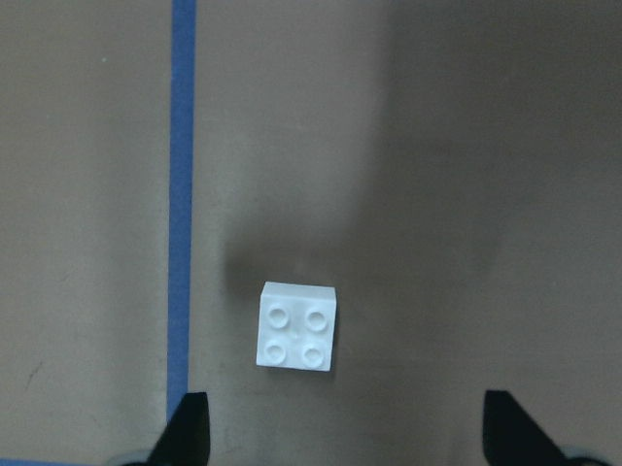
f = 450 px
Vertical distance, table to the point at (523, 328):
0.000m
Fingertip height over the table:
0.054m
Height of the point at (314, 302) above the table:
0.018m
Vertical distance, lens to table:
0.202m
